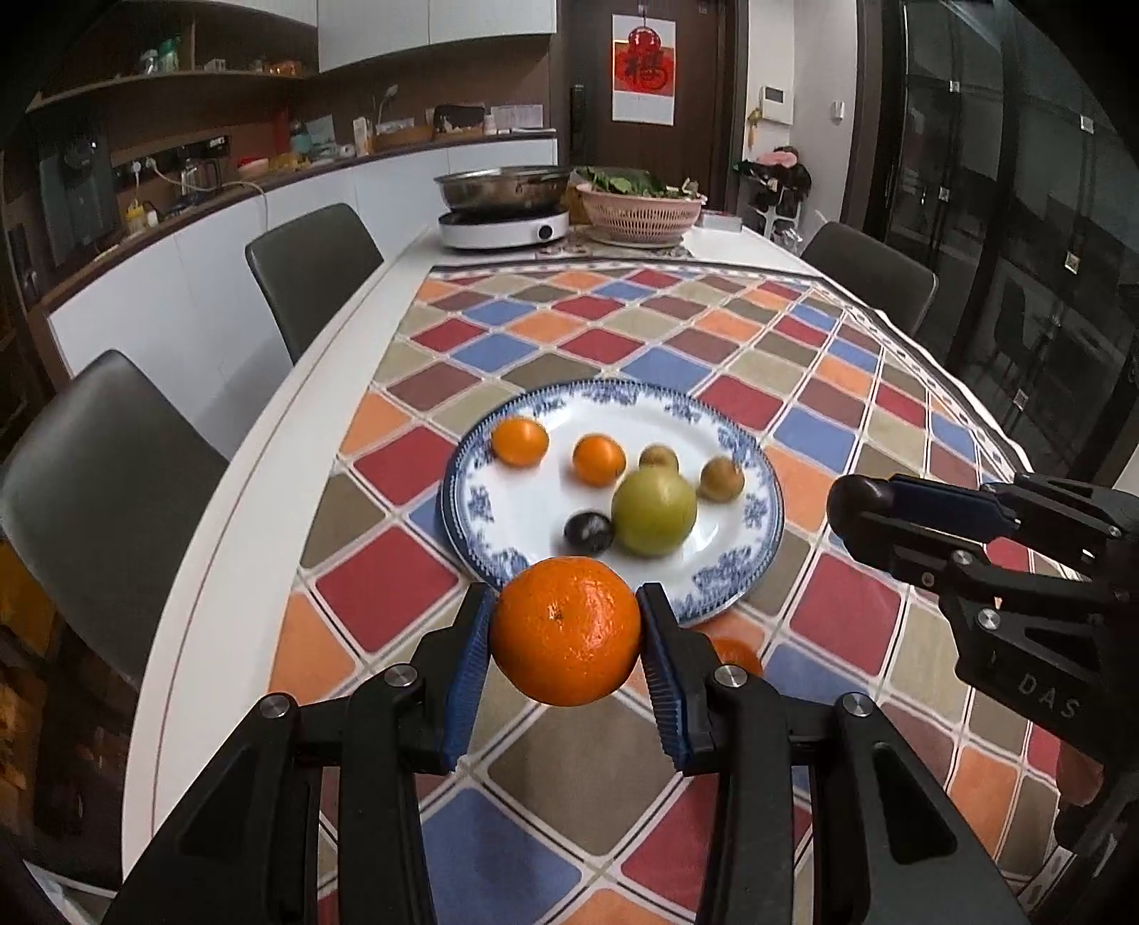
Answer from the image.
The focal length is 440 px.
**With scissors working down from the picture's top, which of the green apple or the white cooker do they reach first?**
The white cooker

**In a Cartesian frame with y pointing up over the image, would subtracting the y of the green apple from the y of the white cooker give a positive or negative number?**
Positive

**If a depth cutoff kept only the closer of the green apple and the big orange at [567, 630], would the green apple be cut out?**
Yes

**To get the green apple sharp after focusing on the big orange at [567, 630], would the focus have to move farther out?**
Yes

